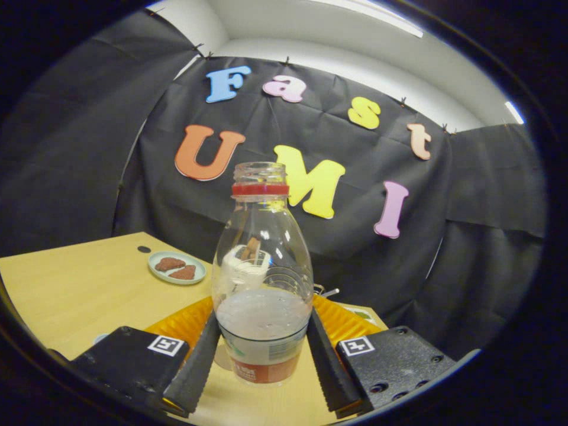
**Compute the depth of the spot at x=309, y=207 in camera coordinates.**
About 82.0 centimeters.

**The spot at x=345, y=121 closer than 50 centimeters to the lens? Answer yes or no.**
No.

**Find the distance between the spot at x=399, y=315 and the camera.**
About 81.6 centimeters.

**The spot at x=183, y=144 to the spot at x=376, y=93, how far?**
About 122.1 centimeters.

